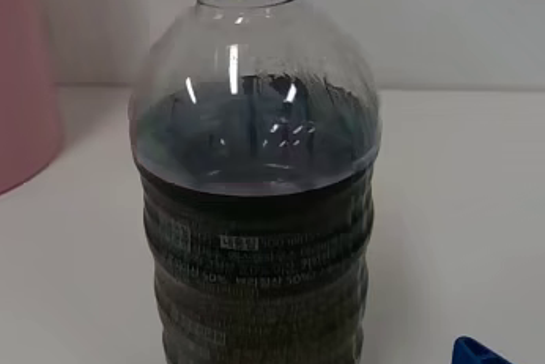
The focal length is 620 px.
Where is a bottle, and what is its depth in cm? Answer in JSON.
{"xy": [255, 145], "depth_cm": 14.6}
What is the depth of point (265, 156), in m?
0.146
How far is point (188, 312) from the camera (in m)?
0.177
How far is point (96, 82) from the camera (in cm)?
50.6
